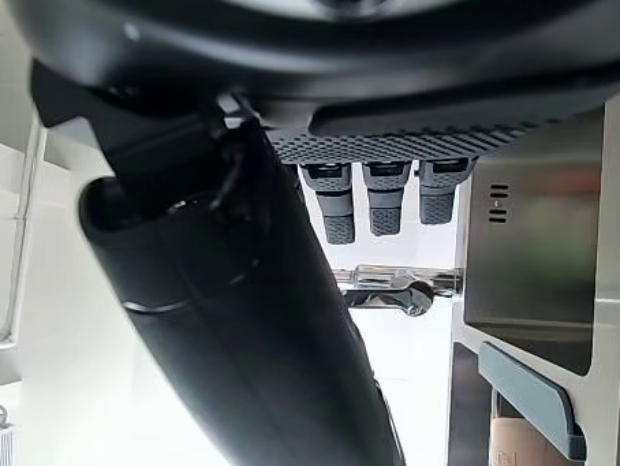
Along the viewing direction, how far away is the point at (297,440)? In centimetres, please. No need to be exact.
Around 7 centimetres.
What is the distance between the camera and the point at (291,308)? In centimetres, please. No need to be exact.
Around 6 centimetres.
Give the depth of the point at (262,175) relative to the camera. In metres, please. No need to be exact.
Around 0.06 metres.
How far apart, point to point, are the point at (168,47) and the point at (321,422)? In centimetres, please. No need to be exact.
Around 6 centimetres.
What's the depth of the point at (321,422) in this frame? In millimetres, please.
Around 68 millimetres.
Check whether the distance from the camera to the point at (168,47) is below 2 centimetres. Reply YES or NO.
NO.
